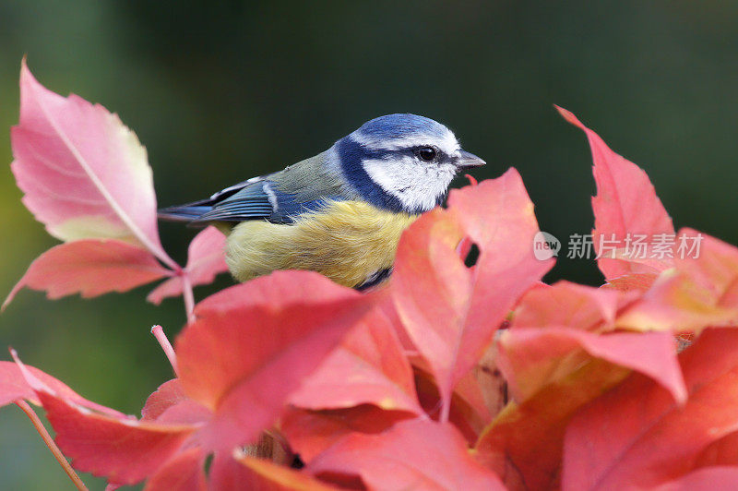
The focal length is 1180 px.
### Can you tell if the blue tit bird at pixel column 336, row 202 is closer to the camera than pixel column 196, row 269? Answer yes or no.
No

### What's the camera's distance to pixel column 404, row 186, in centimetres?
33.0

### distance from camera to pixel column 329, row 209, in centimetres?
31.8

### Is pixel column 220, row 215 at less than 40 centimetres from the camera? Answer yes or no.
Yes

